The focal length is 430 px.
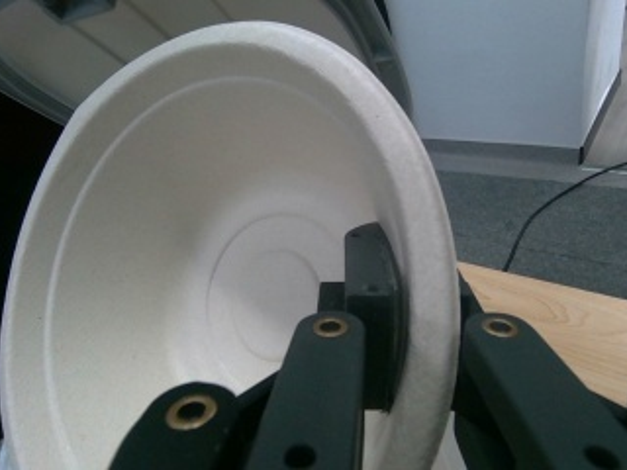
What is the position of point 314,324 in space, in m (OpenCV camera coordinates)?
(0.000, 0.015, 0.072)

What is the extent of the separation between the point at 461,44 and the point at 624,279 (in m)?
1.00

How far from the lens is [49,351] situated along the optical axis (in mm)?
175

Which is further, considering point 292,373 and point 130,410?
point 130,410

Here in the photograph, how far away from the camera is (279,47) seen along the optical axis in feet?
0.35

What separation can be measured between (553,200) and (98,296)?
5.106ft

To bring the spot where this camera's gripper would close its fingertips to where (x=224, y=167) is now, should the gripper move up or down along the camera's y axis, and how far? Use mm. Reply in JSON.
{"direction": "up", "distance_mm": 34}

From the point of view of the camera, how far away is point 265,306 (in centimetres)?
17.9

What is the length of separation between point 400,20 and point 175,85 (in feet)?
5.61

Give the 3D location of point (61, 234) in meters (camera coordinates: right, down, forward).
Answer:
(-0.101, 0.000, 0.181)

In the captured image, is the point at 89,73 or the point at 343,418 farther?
the point at 89,73

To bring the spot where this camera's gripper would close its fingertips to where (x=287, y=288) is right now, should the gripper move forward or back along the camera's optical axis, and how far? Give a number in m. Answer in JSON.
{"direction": "forward", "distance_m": 0.065}

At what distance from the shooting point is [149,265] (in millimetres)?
192

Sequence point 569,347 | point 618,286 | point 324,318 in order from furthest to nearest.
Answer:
point 618,286
point 569,347
point 324,318

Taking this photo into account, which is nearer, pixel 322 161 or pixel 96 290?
pixel 322 161

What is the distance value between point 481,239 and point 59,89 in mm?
1370

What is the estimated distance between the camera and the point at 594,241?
1.23 m

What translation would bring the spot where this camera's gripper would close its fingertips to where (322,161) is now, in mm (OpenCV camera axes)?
(-16, -32, 40)

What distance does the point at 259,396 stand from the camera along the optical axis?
68 millimetres

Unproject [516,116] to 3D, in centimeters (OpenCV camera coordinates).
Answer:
(79.3, -46.4, 159.4)

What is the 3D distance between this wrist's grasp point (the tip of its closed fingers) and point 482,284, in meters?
0.41

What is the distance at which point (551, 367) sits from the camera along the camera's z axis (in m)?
0.06

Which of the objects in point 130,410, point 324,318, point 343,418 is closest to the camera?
point 343,418

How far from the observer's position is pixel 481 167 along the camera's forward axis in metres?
1.71

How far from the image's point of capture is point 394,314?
0.08 metres

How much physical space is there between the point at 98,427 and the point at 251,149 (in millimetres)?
121

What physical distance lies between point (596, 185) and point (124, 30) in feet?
5.38
